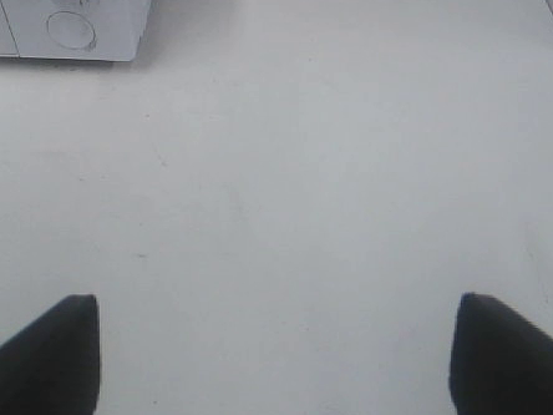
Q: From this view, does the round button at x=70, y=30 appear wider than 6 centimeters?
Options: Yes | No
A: No
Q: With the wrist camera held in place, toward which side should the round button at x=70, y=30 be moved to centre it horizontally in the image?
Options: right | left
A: right
